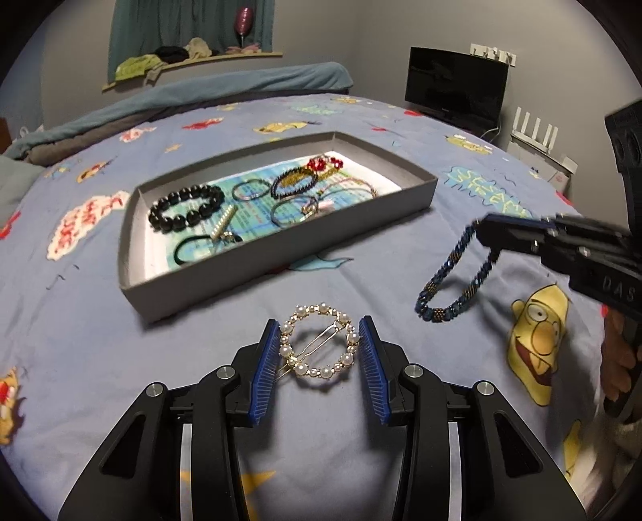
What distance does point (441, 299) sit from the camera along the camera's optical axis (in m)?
0.155

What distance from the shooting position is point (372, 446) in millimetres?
94

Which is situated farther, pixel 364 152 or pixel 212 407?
pixel 364 152

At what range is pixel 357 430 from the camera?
0.330 ft

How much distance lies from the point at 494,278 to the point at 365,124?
504 mm

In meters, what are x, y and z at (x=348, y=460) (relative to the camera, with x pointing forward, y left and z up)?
(0.090, -0.013, -0.093)

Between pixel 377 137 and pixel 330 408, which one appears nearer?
pixel 330 408

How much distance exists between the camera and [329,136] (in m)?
0.336

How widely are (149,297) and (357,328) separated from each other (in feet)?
0.430

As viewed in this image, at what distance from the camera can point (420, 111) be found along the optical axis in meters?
1.373

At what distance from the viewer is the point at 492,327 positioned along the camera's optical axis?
139mm

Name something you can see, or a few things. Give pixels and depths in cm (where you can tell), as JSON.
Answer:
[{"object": "blue bracelet", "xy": [455, 276]}, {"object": "tray", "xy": [405, 198], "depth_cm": 21.0}, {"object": "bedspread", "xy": [80, 340]}, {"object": "black hair tie", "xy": [196, 248]}, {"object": "pearl clip", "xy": [317, 346], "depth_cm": 13.6}, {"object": "black bead bracelet", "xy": [185, 208]}]

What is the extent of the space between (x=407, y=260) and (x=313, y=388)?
11.9 centimetres

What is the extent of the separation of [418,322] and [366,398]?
0.059 metres

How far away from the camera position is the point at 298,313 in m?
0.132

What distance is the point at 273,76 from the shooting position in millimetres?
886

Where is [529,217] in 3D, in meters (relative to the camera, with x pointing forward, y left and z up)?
(0.273, -0.319, 0.072)

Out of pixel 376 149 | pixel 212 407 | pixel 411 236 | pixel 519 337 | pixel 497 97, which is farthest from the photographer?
pixel 497 97
